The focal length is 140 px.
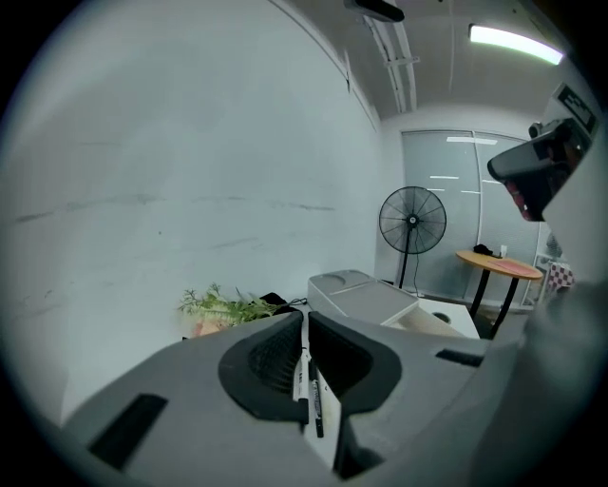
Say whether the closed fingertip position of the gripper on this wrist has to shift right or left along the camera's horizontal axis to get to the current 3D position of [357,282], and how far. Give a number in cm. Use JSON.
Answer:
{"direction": "right", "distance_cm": 14.5}

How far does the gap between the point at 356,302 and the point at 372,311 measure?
0.044m

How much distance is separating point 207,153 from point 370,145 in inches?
59.59

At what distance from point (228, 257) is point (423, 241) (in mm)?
1963

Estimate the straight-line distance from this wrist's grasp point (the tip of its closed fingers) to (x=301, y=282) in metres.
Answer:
0.458

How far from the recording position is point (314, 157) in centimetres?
54.4

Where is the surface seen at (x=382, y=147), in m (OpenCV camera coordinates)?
(1.148, -1.434, 1.780)

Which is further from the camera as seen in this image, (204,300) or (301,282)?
(301,282)

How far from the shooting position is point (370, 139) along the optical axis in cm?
125.4

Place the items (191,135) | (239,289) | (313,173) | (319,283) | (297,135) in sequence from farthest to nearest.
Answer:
(313,173) → (297,135) → (319,283) → (239,289) → (191,135)

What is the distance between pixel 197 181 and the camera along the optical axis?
0.242 m

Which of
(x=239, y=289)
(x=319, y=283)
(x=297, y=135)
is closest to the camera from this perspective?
(x=239, y=289)

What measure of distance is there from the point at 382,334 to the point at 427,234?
1.963 meters

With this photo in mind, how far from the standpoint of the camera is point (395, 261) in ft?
6.367

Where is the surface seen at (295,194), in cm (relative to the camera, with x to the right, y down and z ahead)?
(-3.5, -16.9, 48.3)

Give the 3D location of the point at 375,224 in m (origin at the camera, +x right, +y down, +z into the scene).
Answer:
(0.809, -0.223, 1.566)

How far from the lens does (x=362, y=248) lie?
1.205 m

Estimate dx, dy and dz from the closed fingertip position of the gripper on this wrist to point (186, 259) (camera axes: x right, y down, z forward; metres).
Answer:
(-0.251, -0.021, 0.134)

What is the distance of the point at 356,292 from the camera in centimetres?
34.8

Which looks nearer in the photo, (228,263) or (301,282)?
(228,263)

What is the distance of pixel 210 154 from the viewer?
0.251 metres

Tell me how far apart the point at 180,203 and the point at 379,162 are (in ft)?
6.717

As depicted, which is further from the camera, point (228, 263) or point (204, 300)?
point (228, 263)

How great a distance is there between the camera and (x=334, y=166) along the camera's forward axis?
0.681 metres

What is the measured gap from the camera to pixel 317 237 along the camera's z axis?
2.025ft

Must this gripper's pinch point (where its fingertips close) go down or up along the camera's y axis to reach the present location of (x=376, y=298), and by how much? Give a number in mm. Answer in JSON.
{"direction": "down", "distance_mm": 80}

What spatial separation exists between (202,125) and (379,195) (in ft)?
6.054
